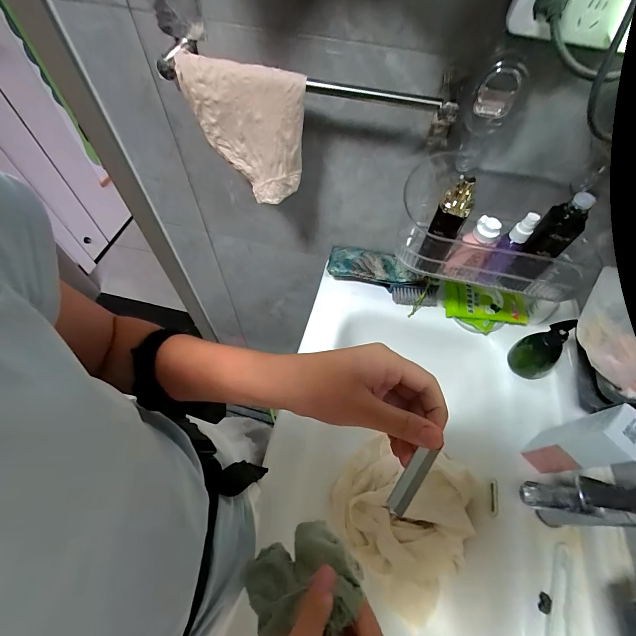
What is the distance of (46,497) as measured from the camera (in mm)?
155

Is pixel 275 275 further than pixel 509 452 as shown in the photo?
Yes

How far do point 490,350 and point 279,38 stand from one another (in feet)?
2.02

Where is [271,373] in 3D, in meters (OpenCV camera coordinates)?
(-0.033, 0.039, 0.228)

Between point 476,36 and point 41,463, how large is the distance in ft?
1.91

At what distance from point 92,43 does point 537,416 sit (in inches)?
36.68

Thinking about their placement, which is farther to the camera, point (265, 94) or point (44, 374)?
point (265, 94)

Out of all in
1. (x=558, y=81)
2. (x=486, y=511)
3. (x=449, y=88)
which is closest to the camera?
(x=558, y=81)

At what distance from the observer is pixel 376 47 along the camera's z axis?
441 mm

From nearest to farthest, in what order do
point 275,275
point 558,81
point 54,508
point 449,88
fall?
1. point 54,508
2. point 558,81
3. point 449,88
4. point 275,275

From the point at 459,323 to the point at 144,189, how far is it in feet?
2.36

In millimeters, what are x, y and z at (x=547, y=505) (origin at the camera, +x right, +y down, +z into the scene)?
(277, 227, 393)

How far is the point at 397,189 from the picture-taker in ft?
1.87

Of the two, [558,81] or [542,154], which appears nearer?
[558,81]

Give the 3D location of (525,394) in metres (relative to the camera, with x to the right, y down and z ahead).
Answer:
(0.375, 0.139, 0.589)

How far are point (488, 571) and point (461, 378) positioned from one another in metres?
0.30

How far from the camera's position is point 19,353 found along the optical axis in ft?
0.55

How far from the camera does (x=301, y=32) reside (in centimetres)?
41.0

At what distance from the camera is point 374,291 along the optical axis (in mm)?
688

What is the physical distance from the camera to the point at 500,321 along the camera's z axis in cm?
65.3

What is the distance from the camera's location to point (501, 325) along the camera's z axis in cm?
65.6

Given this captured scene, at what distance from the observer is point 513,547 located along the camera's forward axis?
0.50 meters

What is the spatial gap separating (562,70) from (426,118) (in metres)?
0.15
